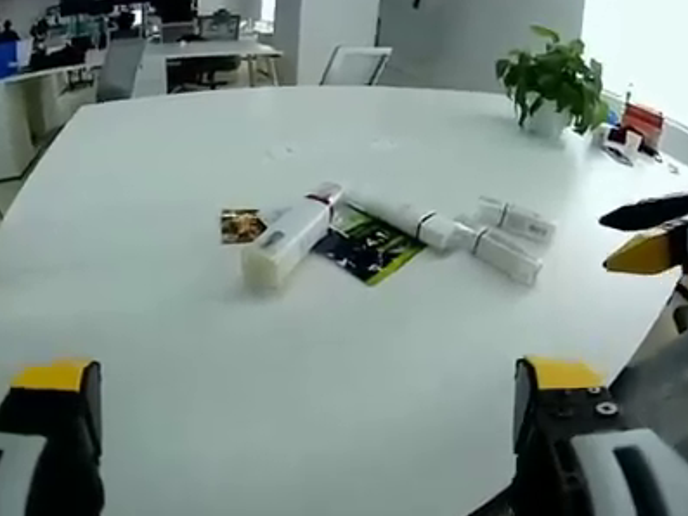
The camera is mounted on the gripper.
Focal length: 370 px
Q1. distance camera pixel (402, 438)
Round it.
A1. Depth: 0.24 metres.

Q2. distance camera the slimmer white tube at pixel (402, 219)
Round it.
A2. Depth: 0.44 metres.

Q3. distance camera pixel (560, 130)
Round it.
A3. Depth: 0.96 metres.

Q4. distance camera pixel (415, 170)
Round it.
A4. Depth: 0.62 metres.

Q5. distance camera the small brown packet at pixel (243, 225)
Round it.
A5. Depth: 0.42 metres.

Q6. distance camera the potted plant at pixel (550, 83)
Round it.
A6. Depth: 0.83 metres.

